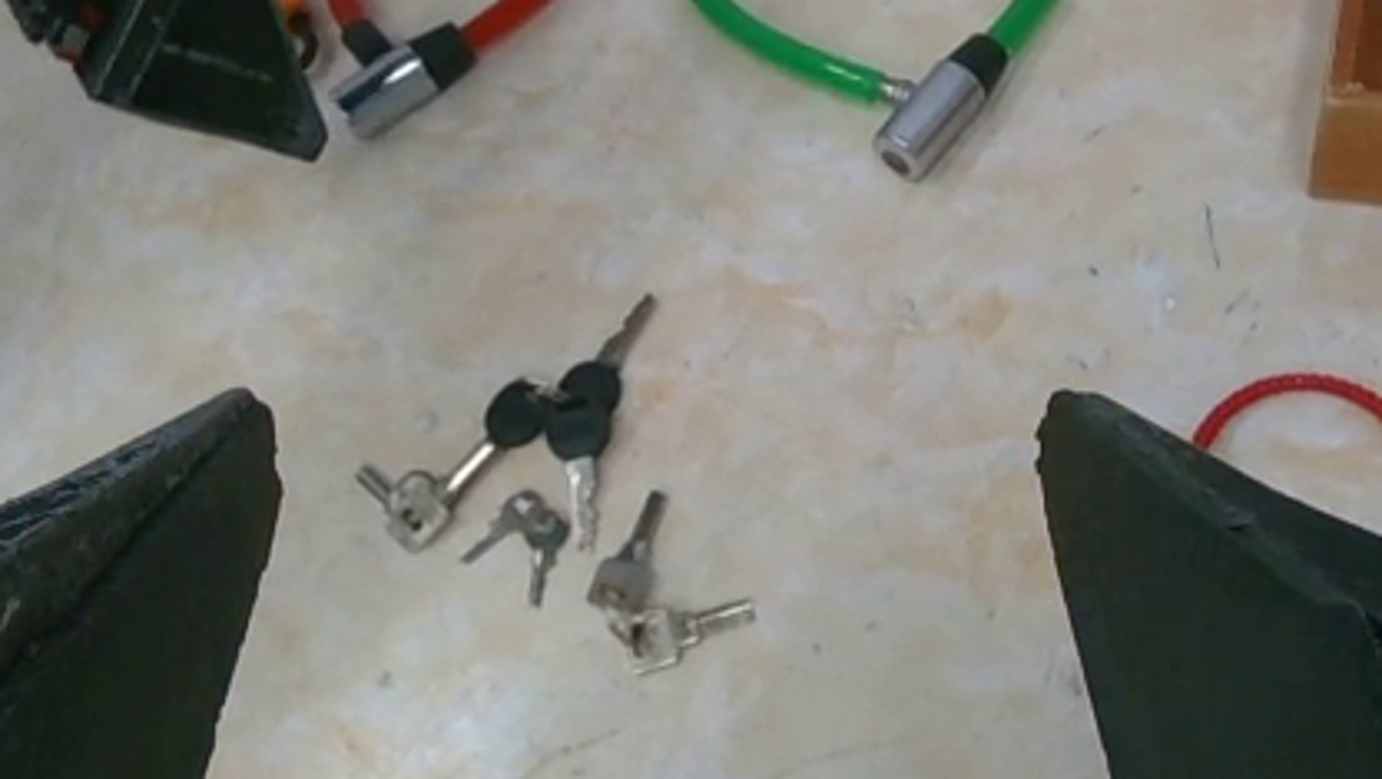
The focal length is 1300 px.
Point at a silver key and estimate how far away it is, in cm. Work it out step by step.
Position in the image: (667, 631)
Opposite edges: (626, 645), (753, 620)
Size in the image = √((753 − 626)² + (645 − 620)²) = 129 px
True size ≈ 3.9 cm
Depth = focal length × true size / size in the image = 1300 × 3.9 / 129 = 39.3 cm
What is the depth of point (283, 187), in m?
0.547
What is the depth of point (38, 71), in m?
0.643
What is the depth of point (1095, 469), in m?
0.131
